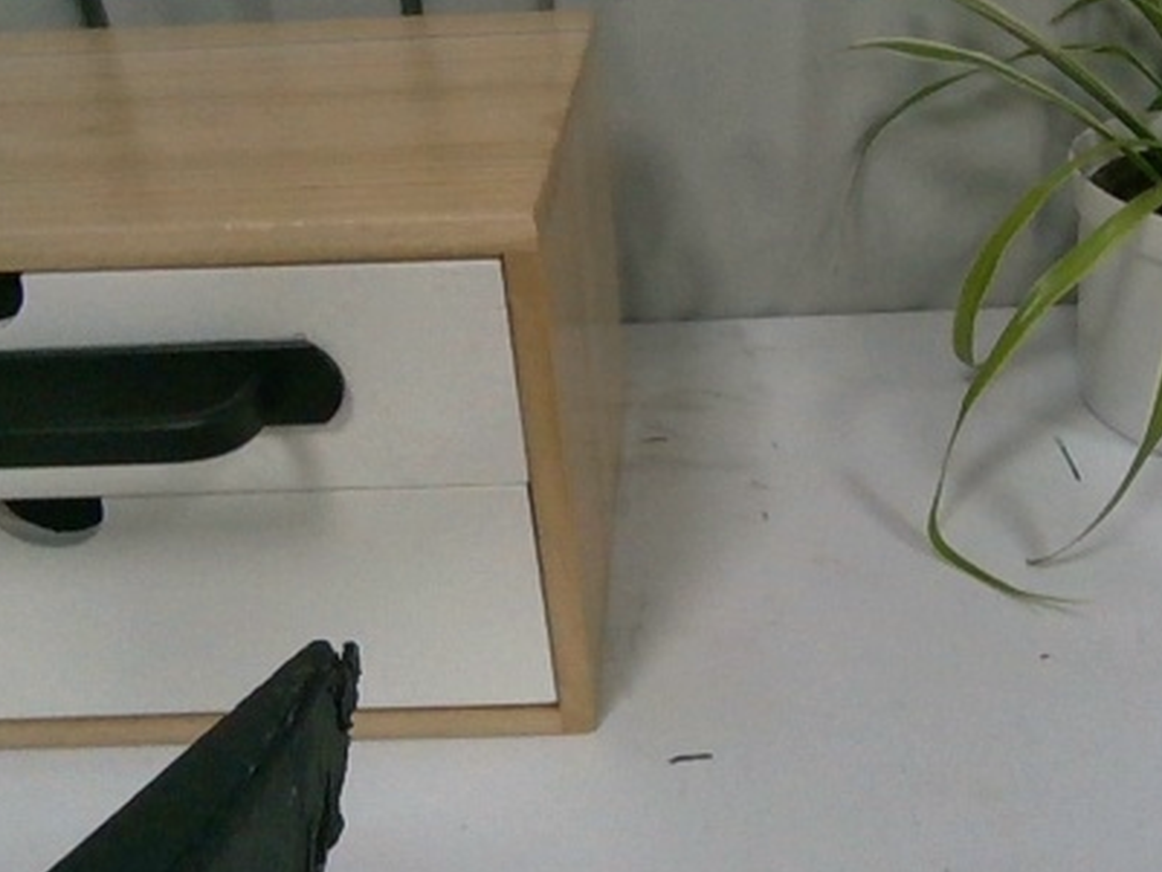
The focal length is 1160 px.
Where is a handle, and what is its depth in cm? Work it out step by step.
Location: (140, 404)
Edge pixels: (45, 352), (49, 465)
Size in pixels = sqrt((49 - 45)^2 + (465 - 352)^2) = 113 px
Actual size ≈ 3.5 cm
Distance = focal length * actual size / size in pixels = 1160 * 3.5 / 113 = 35.9 cm
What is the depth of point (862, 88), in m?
0.658
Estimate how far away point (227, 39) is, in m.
0.546
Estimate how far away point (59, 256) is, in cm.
33.6
